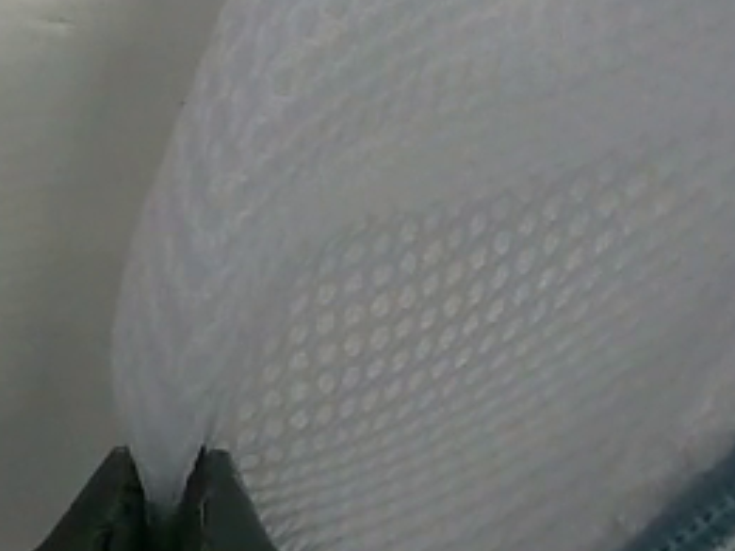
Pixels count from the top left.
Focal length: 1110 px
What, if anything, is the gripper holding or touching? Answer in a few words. a pale mesh fabric
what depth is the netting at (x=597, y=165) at 17.8 centimetres
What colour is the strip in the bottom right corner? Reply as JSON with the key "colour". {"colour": "blue"}
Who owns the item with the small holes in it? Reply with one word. Unknown
